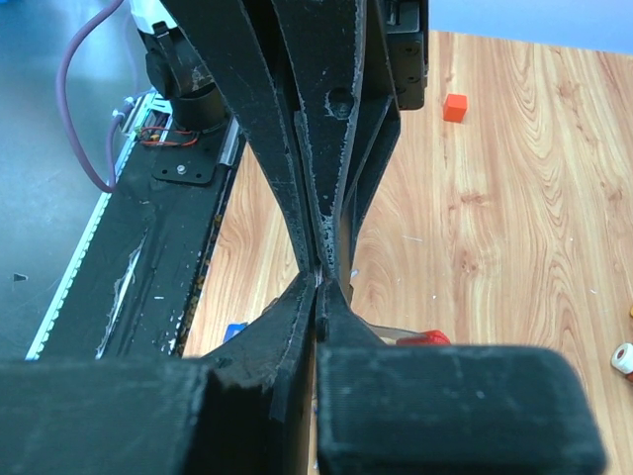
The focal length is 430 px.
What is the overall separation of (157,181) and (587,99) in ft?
1.956

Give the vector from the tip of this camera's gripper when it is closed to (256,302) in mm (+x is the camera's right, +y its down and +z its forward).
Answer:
(-60, 48, 281)

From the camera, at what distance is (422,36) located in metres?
0.130

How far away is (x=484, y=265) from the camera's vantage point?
0.454 metres

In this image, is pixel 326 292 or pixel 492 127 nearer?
pixel 326 292

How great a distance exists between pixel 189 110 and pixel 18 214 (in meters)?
0.218

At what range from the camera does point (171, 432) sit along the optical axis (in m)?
0.032

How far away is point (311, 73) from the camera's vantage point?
0.350 ft

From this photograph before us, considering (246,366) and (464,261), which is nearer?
(246,366)

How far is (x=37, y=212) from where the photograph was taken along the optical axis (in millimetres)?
476

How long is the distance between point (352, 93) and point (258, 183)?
402 mm

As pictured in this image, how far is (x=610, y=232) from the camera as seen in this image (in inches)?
18.82

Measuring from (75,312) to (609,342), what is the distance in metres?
0.531

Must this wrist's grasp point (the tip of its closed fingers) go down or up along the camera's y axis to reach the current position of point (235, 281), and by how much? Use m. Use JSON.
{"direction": "down", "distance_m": 0.028}

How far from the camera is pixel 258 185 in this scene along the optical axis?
1.649 feet

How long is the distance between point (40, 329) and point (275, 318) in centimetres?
40.4

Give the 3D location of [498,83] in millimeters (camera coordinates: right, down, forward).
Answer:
(265, -223, 600)

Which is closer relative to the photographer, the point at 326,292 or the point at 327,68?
the point at 327,68

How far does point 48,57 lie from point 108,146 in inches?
8.13

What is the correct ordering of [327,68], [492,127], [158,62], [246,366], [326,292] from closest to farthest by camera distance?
1. [246,366]
2. [327,68]
3. [326,292]
4. [158,62]
5. [492,127]

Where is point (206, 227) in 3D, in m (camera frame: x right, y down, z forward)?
(-0.121, -0.011, 0.472)

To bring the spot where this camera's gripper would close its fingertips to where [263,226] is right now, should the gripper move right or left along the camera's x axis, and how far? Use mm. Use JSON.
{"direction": "left", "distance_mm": 59}

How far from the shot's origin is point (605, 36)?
26.15 inches

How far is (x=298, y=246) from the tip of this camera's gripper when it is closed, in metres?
0.015

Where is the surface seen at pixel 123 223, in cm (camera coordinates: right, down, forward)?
(-21.0, -1.6, 47.0)

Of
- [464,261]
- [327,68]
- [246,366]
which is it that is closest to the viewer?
[246,366]

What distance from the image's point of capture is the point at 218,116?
0.520 m
